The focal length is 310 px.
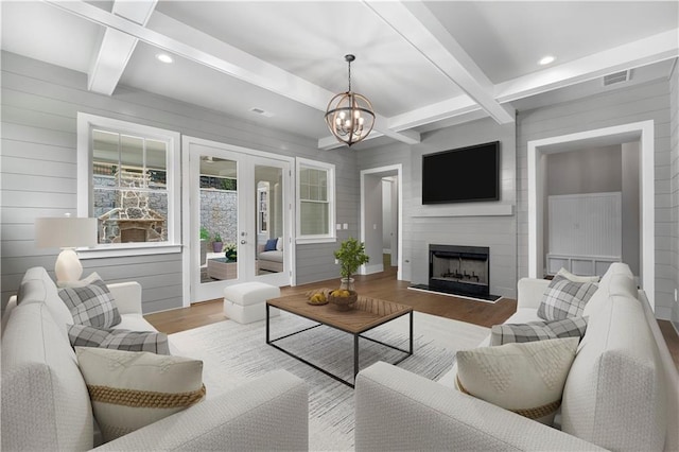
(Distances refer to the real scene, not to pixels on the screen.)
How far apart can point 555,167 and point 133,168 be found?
26.2ft

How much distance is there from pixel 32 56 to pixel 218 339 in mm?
3475

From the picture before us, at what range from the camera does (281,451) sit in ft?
3.39

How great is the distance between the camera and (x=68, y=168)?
341 centimetres

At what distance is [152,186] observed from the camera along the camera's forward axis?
161 inches

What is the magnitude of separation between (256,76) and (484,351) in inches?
127

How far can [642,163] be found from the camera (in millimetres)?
3793

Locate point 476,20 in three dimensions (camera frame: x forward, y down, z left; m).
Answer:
(2.66, -1.78, -1.19)

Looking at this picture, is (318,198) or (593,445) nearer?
(593,445)

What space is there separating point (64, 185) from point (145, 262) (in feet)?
3.96

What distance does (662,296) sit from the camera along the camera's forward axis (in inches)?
144

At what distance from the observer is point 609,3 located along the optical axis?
246 centimetres

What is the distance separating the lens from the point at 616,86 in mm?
3820

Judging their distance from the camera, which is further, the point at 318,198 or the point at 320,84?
the point at 318,198

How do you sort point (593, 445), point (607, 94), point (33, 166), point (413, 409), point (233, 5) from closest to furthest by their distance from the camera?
point (593, 445)
point (413, 409)
point (233, 5)
point (33, 166)
point (607, 94)

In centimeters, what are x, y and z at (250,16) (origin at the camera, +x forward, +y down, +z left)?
(256, -175, 74)

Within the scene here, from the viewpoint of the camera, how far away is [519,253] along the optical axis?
15.5ft

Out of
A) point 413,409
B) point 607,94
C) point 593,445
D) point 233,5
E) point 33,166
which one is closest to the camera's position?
point 593,445

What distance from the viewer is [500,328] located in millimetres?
1252

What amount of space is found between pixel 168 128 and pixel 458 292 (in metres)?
5.01

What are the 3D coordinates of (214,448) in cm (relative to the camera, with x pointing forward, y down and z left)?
(85, 62, 35)

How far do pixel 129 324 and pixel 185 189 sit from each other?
2.45m

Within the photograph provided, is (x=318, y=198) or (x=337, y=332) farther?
(x=318, y=198)
